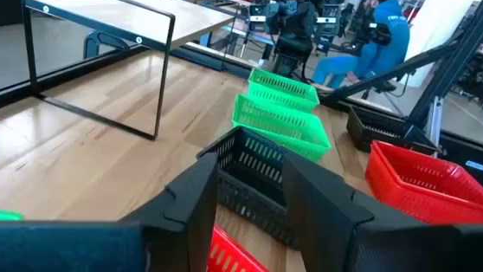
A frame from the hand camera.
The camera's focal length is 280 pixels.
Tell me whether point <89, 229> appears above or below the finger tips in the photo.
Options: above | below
below
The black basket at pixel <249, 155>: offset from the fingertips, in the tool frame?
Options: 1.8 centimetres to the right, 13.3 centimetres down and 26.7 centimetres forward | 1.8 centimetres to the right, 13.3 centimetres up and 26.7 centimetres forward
1.8 centimetres to the right, 13.3 centimetres down and 26.7 centimetres forward
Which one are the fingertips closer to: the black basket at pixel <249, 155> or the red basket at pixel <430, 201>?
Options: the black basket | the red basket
the black basket
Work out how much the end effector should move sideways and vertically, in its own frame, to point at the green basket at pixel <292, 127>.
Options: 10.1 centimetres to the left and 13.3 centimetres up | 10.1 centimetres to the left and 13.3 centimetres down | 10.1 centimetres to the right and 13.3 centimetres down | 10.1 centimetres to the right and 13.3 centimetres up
10.1 centimetres to the right and 13.3 centimetres down
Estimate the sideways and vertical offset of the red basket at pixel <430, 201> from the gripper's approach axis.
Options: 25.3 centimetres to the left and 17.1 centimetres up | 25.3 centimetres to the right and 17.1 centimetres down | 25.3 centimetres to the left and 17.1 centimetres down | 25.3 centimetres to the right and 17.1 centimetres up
25.3 centimetres to the right and 17.1 centimetres down
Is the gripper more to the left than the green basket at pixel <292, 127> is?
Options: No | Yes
Yes
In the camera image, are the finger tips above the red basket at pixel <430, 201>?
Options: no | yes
yes
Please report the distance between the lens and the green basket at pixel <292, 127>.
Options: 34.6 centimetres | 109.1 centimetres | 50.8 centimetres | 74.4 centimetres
50.8 centimetres
